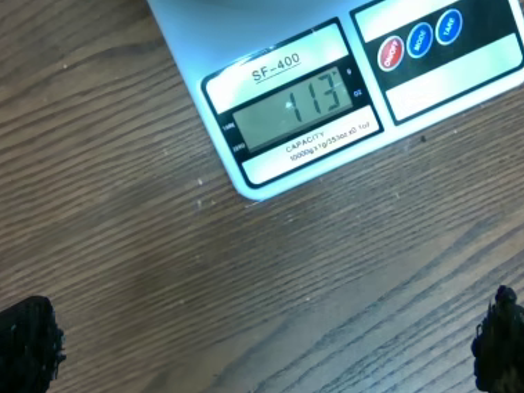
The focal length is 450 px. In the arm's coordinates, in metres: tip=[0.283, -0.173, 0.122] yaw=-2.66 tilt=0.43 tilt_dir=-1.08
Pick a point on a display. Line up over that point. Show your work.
Display: at (314, 100)
Spot straight below the gripper: (276, 225)
Offset right in the image: about 0.016 m
Offset up in the image: about 0.061 m
Image right, in the arm's axes = (cos(yaw), sin(yaw)) = (cos(-2.66), sin(-2.66)) = (-0.886, -0.463)
Image up, in the arm's axes = (-sin(yaw), cos(yaw)) = (0.463, -0.886)
Move = offset right * image right + offset up * image up = 0.016 * (-0.886, -0.463) + 0.061 * (0.463, -0.886) = (0.014, -0.061) m
Goal = tip + move = (0.283, -0.173) + (0.014, -0.061) = (0.297, -0.234) m
Distance to move = sqrt(0.014^2 + (-0.061)^2) = 0.063 m
Lined up already (within 0.02 m)? 0.063 >= 0.02, so no
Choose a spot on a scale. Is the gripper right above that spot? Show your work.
Scale: at (329, 64)
Spot straight below the gripper: (276, 225)
Offset right in the image: about 0.023 m
Offset up in the image: about 0.077 m
Image right, in the arm's axes = (cos(yaw), sin(yaw)) = (cos(-2.66), sin(-2.66)) = (-0.886, -0.463)
Image up, in the arm's axes = (-sin(yaw), cos(yaw)) = (0.463, -0.886)
Move = offset right * image right + offset up * image up = 0.023 * (-0.886, -0.463) + 0.077 * (0.463, -0.886) = (0.015, -0.079) m
Goal = tip + move = (0.283, -0.173) + (0.015, -0.079) = (0.298, -0.252) m
Distance to move = sqrt(0.015^2 + (-0.079)^2) = 0.080 m
Lined up (within 0.02 m)? 0.080 >= 0.02, so no
